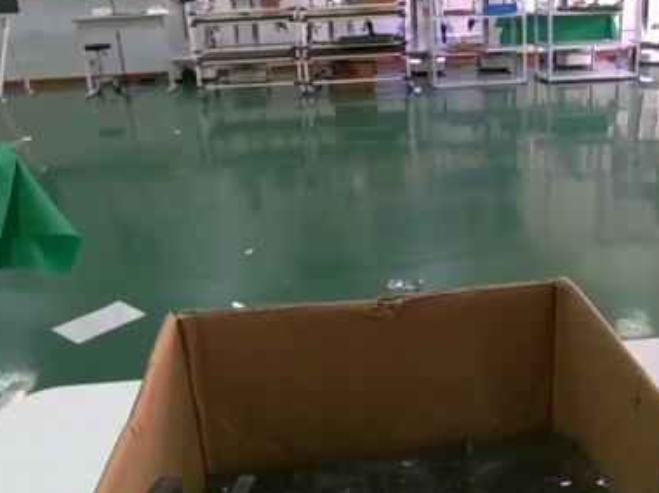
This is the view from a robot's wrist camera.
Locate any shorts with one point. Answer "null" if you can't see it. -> null
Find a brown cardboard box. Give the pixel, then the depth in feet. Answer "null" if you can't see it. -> (x=369, y=375), 1.4 ft
